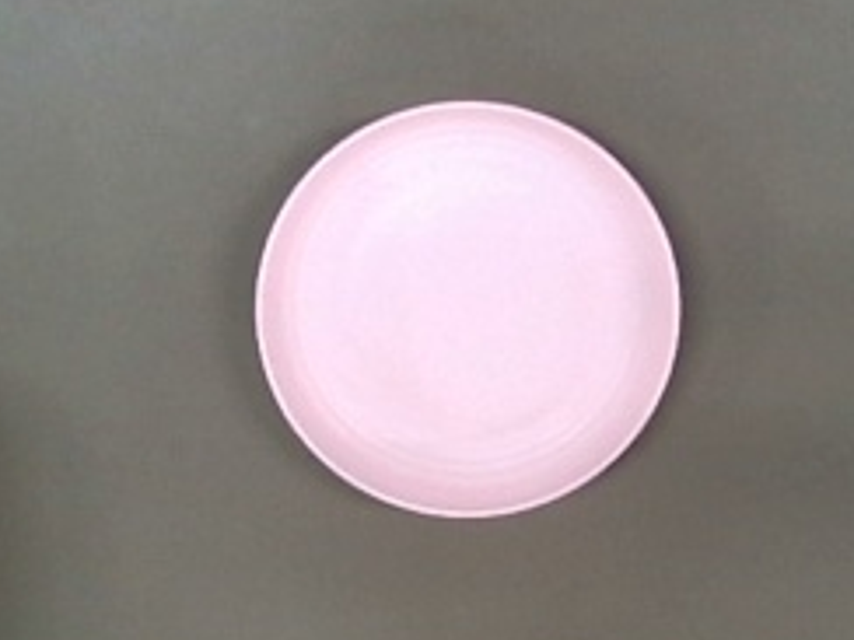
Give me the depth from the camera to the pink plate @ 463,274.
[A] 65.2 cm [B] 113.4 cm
[A]
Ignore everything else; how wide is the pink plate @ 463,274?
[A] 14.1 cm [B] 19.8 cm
[B]
